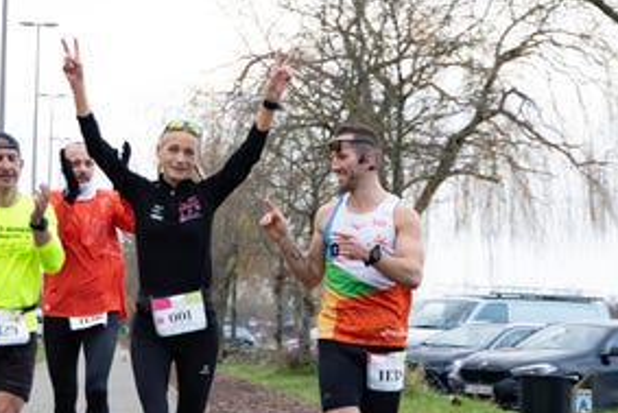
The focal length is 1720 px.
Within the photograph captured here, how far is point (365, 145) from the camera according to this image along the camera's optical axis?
8.93m

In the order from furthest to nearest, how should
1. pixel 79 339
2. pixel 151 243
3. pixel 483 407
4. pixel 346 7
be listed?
pixel 346 7 > pixel 483 407 > pixel 79 339 > pixel 151 243

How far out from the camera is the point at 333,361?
8810mm

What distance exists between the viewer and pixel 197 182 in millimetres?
8949

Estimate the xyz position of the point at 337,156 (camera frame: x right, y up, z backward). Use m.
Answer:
(0.14, 0.26, -8.87)

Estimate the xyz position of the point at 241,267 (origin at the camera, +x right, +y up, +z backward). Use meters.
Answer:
(-2.09, -1.89, -53.18)

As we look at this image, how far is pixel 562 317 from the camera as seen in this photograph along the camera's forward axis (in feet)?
113

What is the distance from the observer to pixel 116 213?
407 inches

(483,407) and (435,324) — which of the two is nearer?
(483,407)

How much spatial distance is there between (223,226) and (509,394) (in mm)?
23318

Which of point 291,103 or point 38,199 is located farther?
point 291,103

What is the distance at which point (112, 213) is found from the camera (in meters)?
10.6

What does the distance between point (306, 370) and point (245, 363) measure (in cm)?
1481

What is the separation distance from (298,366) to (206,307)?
3361 centimetres

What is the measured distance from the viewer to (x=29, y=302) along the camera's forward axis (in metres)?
9.29

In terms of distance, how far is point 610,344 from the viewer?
2494 centimetres

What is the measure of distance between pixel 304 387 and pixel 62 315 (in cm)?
2351

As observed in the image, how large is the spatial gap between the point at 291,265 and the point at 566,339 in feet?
56.1

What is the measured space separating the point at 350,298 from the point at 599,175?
2376 cm

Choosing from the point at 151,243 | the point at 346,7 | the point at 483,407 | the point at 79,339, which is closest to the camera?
the point at 151,243

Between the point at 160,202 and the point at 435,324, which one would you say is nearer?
the point at 160,202

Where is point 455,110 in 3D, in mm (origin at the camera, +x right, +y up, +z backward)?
(2708, 1786, -32192)

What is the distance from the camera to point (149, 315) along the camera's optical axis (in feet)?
28.8
